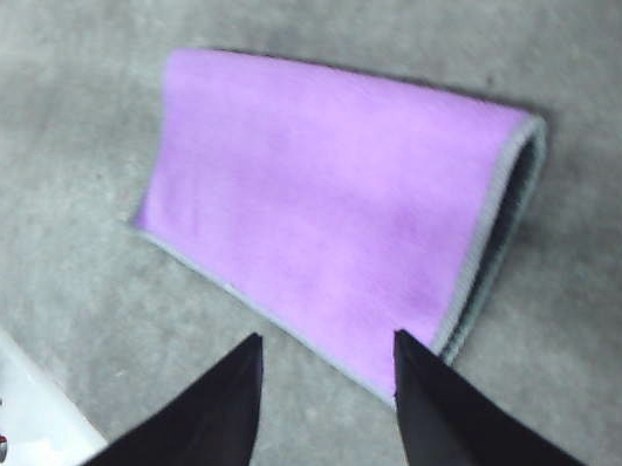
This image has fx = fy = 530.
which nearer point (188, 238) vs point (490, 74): point (490, 74)
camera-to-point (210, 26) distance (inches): 13.6
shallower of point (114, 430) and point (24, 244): point (114, 430)
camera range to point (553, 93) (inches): 7.9
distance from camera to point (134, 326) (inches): 13.6
